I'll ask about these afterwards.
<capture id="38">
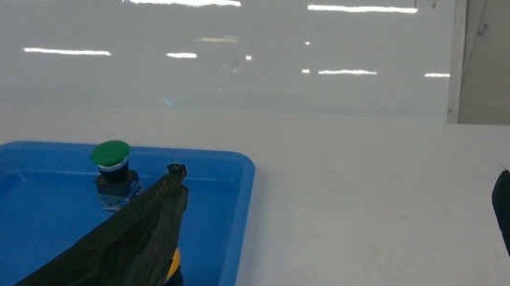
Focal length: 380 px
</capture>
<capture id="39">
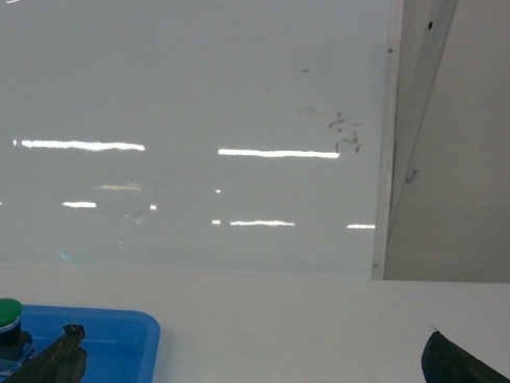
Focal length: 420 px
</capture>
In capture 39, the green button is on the left.
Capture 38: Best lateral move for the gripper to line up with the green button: left.
